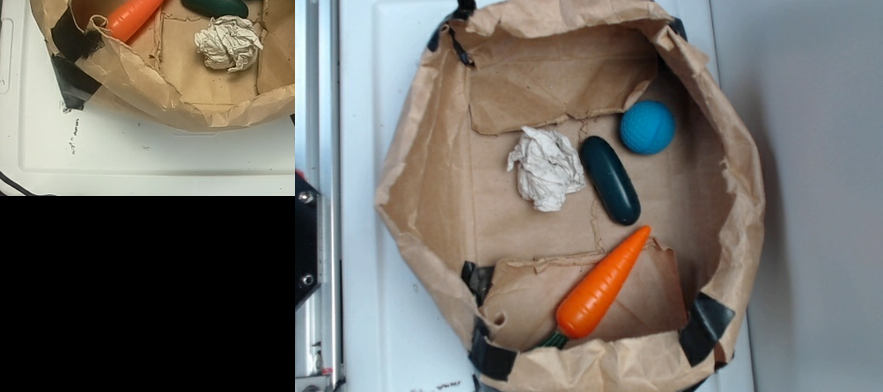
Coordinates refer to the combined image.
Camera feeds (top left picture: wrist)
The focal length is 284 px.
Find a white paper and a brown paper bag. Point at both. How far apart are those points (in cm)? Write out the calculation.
White paper: at (230, 43), depth ≈ 25.5 cm
Brown paper bag: at (147, 84), depth ≈ 16.2 cm
Gap in the image plane ≈ 9.1 cm
Depth gap = 25.5 - 16.2 = 9.3 cm
Straight-line distance = sqrt(gap in the image plane^2 + depth gap^2) = sqrt(9.1^2 + 9.3^2) = 13.0 cm
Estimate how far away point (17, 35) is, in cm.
29.5
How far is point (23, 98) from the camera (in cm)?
29.1
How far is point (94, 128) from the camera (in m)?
0.287
